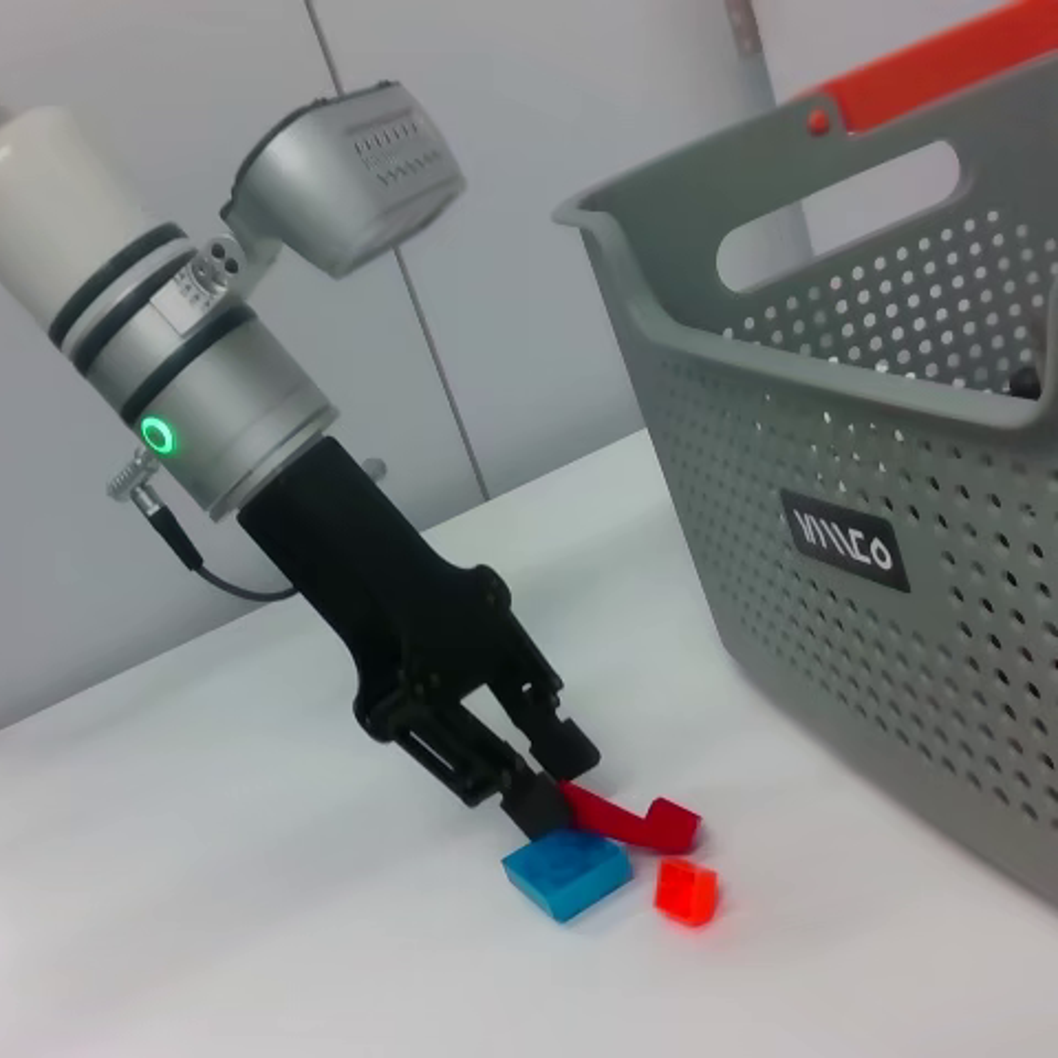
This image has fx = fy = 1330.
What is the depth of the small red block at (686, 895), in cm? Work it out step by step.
Physical span ≈ 1.9 cm
Endpoints: (686, 862), (686, 924)
Apparent span = 924 - 862 = 62 px
Depth = focal length × physical span / apparent span = 1330 × 1.9 / 62 = 40.8 cm
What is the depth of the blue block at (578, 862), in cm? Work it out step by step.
Physical span ≈ 3.4 cm
Endpoints: (527, 895), (609, 843)
Apparent span = √((609 - 527)² + (895 - 843)²) = 97 px
Depth = focal length × physical span / apparent span = 1330 × 3.4 / 97 = 46.6 cm
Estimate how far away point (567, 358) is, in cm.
85.6
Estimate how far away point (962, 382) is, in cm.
57.9
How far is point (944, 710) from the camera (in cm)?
37.4
